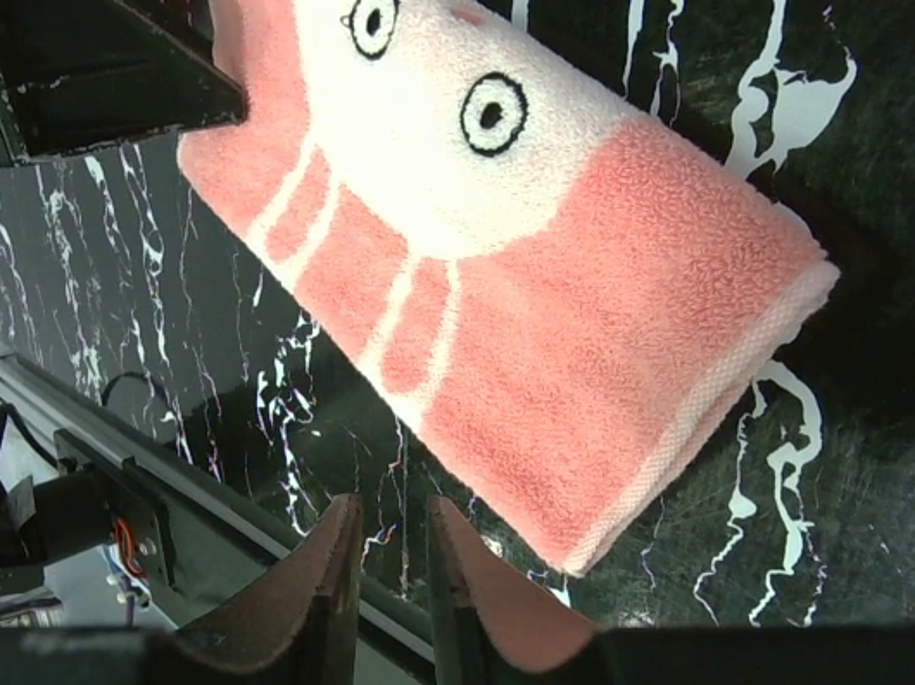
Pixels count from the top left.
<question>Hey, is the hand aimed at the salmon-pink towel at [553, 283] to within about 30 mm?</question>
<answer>no</answer>
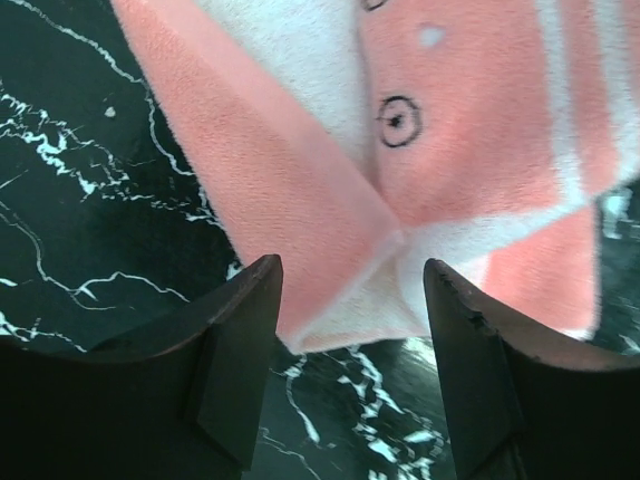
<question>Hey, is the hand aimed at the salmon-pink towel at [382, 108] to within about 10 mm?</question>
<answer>no</answer>
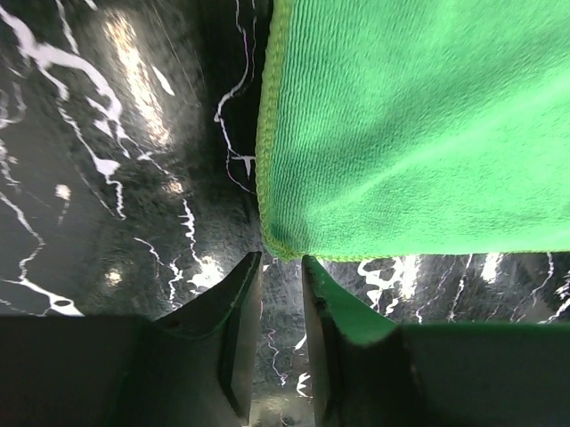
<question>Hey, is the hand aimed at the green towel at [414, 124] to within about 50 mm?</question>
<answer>no</answer>
